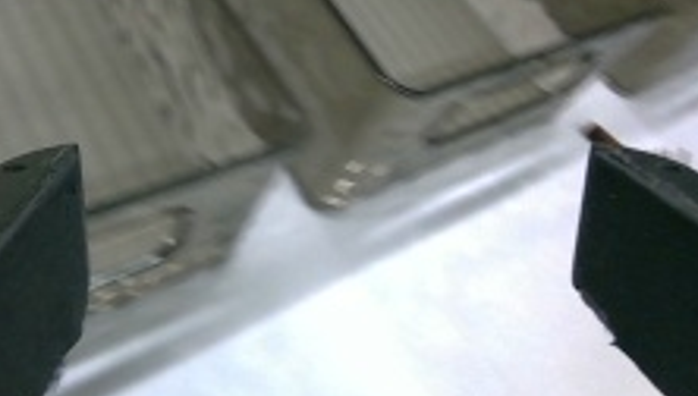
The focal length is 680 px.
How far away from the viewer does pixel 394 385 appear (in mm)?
238

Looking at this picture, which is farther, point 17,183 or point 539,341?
point 539,341

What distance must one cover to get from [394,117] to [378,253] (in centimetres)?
6.8

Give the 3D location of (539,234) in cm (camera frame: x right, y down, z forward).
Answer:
(7.8, 1.4, 29.7)

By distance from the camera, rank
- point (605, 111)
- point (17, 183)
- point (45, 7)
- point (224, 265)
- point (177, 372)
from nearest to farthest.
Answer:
point (17, 183) → point (177, 372) → point (224, 265) → point (45, 7) → point (605, 111)

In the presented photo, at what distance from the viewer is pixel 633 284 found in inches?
3.65

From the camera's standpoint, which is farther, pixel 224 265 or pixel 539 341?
pixel 539 341

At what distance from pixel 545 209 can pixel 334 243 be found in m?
0.103

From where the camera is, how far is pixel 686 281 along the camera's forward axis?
0.083 meters

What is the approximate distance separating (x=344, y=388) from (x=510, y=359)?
0.067 meters

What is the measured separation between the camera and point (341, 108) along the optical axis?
223 millimetres

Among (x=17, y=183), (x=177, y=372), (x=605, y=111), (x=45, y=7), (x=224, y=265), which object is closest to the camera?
(x=17, y=183)

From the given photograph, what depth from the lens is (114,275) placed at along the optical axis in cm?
18.7

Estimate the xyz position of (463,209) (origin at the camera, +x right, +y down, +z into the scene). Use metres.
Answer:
(0.046, 0.004, 0.289)

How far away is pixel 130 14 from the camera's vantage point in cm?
24.9

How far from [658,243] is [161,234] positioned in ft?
0.416

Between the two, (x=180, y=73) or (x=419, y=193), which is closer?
(x=180, y=73)

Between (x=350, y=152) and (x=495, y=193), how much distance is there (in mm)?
94

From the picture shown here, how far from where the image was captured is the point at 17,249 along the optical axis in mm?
73

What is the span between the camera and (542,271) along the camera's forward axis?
0.287m

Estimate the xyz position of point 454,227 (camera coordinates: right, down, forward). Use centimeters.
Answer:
(4.1, 1.1, 28.2)

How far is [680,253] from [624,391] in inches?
8.21

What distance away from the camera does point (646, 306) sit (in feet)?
0.299
